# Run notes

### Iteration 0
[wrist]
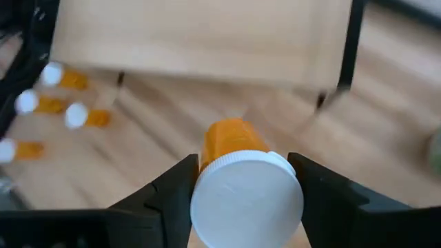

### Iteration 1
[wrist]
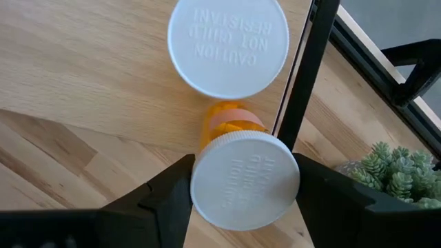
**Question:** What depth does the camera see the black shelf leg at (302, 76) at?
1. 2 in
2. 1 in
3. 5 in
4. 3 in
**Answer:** 3. 5 in

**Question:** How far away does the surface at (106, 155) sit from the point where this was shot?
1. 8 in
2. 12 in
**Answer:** 2. 12 in

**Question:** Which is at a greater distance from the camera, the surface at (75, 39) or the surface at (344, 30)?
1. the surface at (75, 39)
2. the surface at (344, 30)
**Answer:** 2. the surface at (344, 30)

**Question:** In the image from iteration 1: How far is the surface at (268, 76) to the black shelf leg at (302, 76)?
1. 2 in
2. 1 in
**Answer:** 1. 2 in

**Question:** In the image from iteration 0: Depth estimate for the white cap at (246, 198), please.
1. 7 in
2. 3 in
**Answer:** 2. 3 in

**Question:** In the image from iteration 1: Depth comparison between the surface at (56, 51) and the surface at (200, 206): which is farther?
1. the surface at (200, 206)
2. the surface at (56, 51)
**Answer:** 2. the surface at (56, 51)

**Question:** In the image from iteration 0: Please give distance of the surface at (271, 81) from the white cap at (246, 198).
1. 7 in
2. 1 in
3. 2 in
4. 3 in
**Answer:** 1. 7 in

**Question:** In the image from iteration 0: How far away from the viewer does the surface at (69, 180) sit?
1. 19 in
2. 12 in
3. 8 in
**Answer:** 1. 19 in

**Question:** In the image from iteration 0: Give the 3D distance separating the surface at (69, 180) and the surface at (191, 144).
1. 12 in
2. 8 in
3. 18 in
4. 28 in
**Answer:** 1. 12 in

